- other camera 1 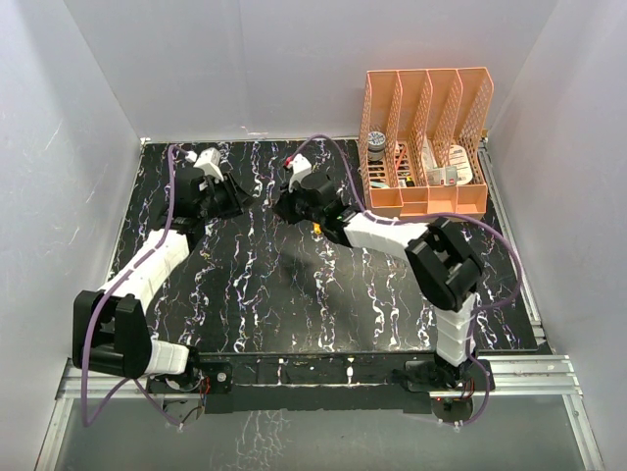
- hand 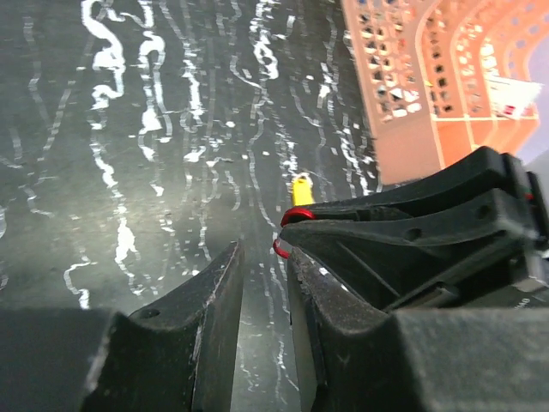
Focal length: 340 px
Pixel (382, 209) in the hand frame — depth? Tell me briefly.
It's about 19.6 cm away.
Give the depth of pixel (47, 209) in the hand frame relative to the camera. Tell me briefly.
It's about 24.9 cm away.
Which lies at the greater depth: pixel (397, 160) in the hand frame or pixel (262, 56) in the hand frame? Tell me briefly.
Pixel (397, 160) in the hand frame, I'd say.
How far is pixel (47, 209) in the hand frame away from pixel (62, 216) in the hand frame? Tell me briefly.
Estimated: 1.1 cm.
